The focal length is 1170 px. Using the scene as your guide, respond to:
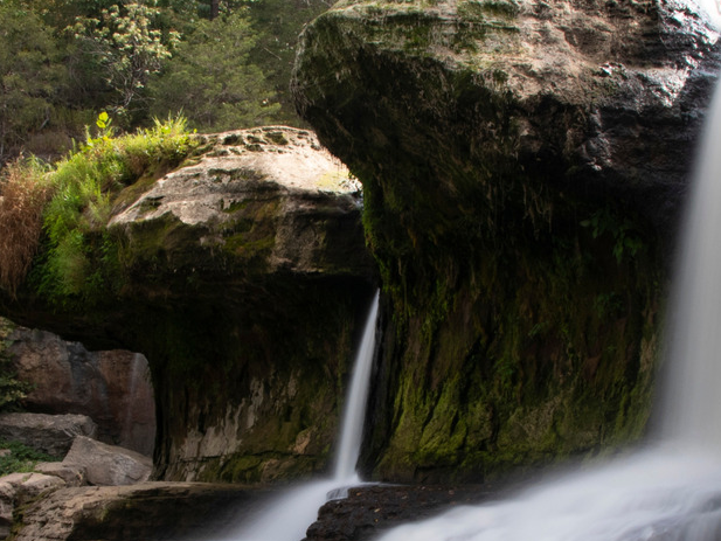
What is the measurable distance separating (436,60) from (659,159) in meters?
1.66

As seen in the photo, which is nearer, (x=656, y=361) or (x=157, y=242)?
(x=656, y=361)

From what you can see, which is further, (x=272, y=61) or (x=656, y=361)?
(x=272, y=61)

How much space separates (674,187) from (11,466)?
15.3 m

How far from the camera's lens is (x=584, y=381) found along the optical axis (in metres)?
9.00

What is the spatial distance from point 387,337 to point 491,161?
3.23m

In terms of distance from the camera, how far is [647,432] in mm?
8004

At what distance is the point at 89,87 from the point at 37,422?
31.0 feet

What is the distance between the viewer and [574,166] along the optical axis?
7861mm

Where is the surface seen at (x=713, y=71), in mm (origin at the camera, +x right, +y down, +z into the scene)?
(2452, -1380, 8148)

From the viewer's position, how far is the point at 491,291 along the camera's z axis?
9919 mm

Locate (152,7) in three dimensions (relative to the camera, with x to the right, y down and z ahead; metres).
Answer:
(-4.82, -6.08, 27.06)

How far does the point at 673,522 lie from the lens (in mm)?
5075

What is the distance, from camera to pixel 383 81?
27.6 ft

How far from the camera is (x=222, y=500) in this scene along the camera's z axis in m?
10.4

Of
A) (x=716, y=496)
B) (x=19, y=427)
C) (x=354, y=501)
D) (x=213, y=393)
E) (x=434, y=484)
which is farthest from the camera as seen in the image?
(x=19, y=427)

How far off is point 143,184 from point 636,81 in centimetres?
652

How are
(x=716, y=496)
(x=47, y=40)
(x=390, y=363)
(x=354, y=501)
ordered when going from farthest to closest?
(x=47, y=40), (x=390, y=363), (x=354, y=501), (x=716, y=496)

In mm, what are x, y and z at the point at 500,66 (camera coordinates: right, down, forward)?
(941, -1374, 7870)

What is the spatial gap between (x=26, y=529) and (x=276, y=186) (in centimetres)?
400

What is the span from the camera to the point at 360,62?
846cm

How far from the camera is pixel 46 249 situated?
44.4 ft

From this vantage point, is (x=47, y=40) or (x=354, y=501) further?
(x=47, y=40)
